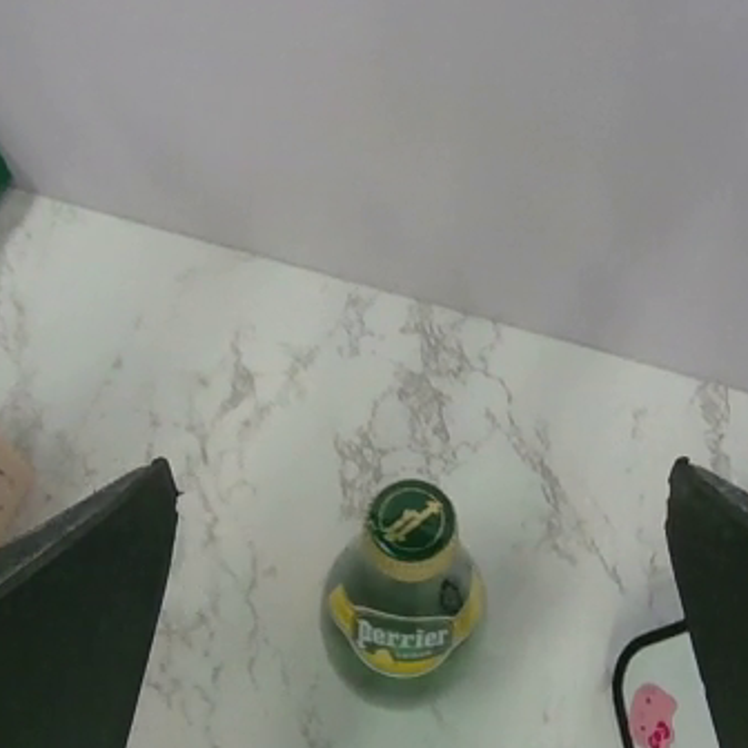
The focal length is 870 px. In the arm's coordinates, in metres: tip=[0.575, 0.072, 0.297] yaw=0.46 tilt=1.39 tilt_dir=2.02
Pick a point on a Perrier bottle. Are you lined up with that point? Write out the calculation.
Perrier bottle: pixel (401, 604)
Spot straight below the gripper: (382, 732)
Gap right in the image: about 0.003 m
Gap up in the image: about 0.019 m
Image right, in the arm's axes = (cos(yaw), sin(yaw)) = (cos(0.46), sin(0.46)) = (0.896, 0.444)
Image up, in the arm's axes = (-sin(yaw), cos(yaw)) = (-0.444, 0.896)
Move = gap right * image right + gap up * image up = 0.003 * (0.896, 0.444) + 0.019 * (-0.444, 0.896) = (-0.006, 0.018) m
Target = tip + move = (0.575, 0.072) + (-0.006, 0.018) = (0.569, 0.090) m
Length of the move = sqrt((-0.006)^2 + 0.018^2) = 0.019 m
Lined up (within 0.02 m)? 0.019 < 0.02, so yes
